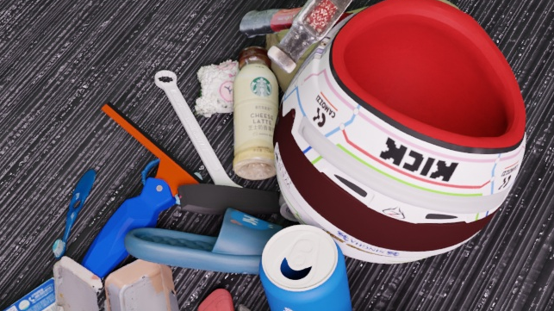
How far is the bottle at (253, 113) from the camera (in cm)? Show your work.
Edge pixels: (255, 46), (255, 180)
Actual size ≈ 16.2 cm
Size in the image = 180 - 46 = 134 px
Focal length ≈ 790 px
Distance = focal length * actual size / size in the image = 790 * 16.2 / 134 = 95.5 cm
